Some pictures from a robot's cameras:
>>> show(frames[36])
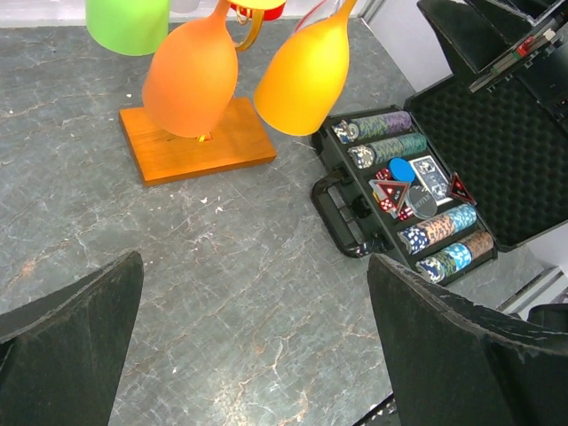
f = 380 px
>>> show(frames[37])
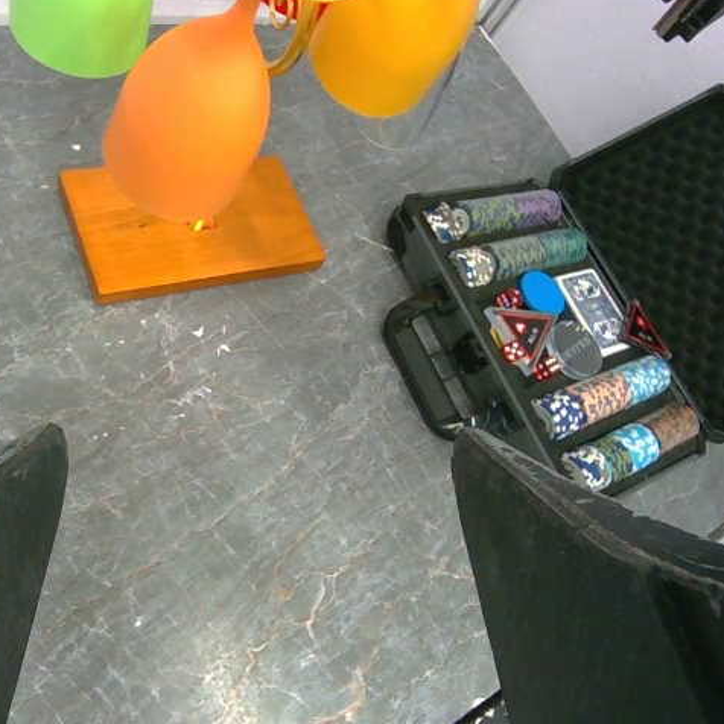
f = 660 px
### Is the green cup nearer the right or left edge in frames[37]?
left

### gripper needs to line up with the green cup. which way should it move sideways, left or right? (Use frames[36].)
left

